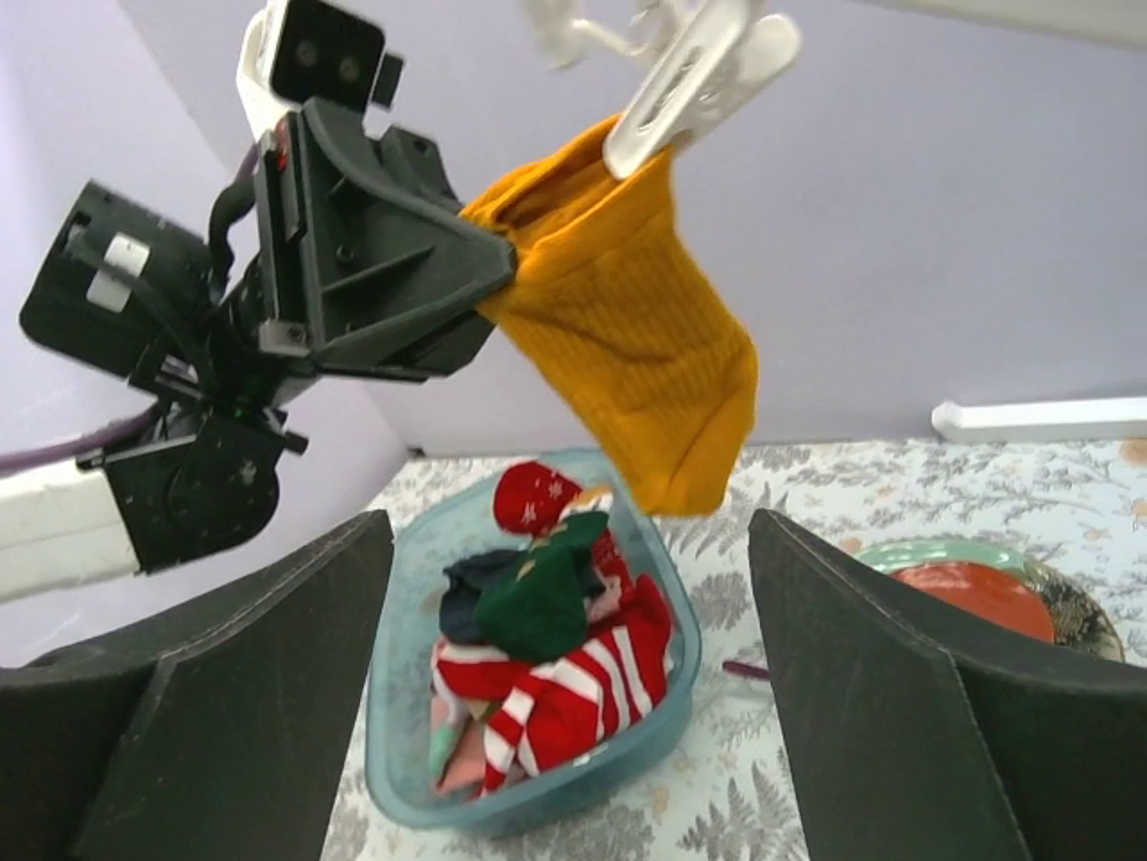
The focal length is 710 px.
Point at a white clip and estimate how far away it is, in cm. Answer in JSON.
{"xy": [723, 58], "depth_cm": 15.0}
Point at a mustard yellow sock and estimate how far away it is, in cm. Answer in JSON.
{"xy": [606, 305], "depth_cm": 20.3}
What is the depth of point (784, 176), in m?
0.588
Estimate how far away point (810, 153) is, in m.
0.567
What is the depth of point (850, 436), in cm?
70.4
